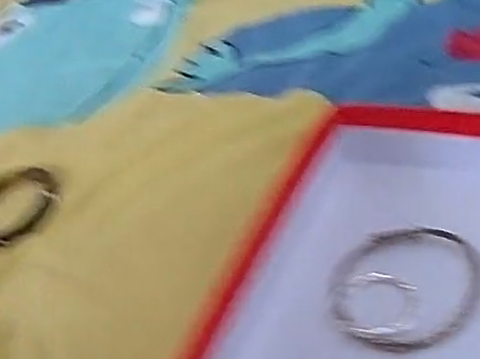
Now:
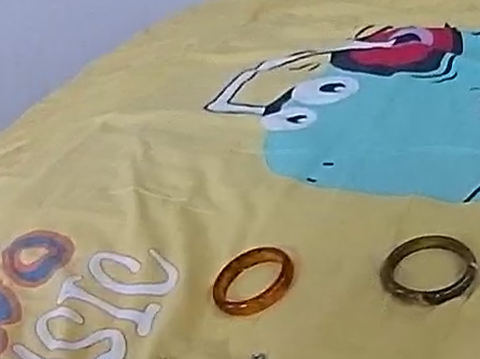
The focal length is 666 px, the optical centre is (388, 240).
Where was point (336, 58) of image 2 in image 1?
out of view
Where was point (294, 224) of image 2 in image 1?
out of view
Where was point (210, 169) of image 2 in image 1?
out of view
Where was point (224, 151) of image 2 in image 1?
out of view
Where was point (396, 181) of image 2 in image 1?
[20, 114]
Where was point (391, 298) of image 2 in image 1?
out of view
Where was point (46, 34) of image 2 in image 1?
out of view
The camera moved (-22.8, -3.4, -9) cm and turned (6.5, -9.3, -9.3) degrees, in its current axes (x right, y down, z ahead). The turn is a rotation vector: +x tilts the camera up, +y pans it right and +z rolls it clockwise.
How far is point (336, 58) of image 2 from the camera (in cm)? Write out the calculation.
Same point in image 1: out of view, so can't triangulate
Depth ~ 96.3 cm
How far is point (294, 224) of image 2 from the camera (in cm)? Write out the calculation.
Same point in image 1: out of view, so can't triangulate
Depth ~ 62.7 cm
